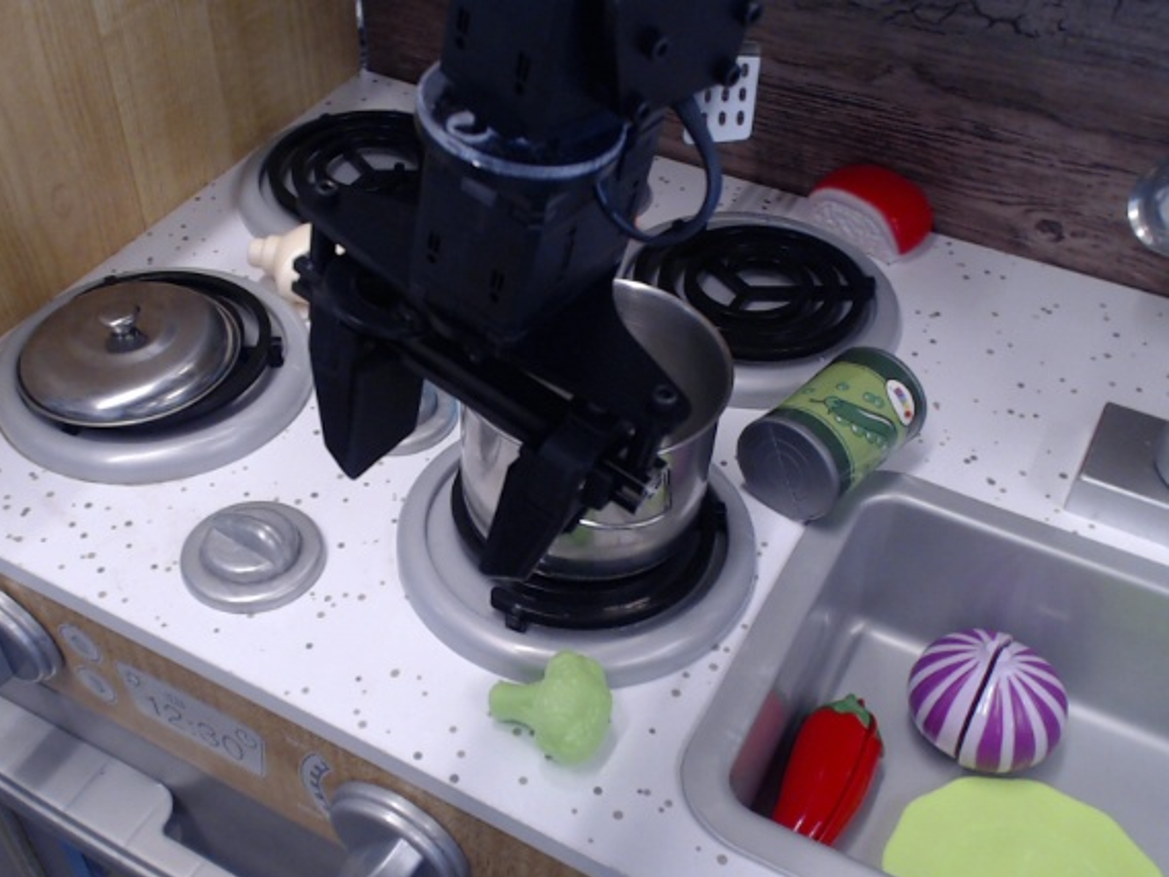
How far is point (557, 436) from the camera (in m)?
0.26
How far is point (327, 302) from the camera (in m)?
0.28
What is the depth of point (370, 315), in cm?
28.3
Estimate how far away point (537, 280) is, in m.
0.25
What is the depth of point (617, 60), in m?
0.21
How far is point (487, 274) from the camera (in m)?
0.25
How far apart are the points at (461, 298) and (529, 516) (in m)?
0.05
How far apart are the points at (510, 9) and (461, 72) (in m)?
0.02
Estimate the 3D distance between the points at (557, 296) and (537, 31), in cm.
6.4
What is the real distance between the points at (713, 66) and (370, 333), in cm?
9.8
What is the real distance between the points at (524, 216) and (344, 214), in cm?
6.0
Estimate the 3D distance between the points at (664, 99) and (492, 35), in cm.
3.3
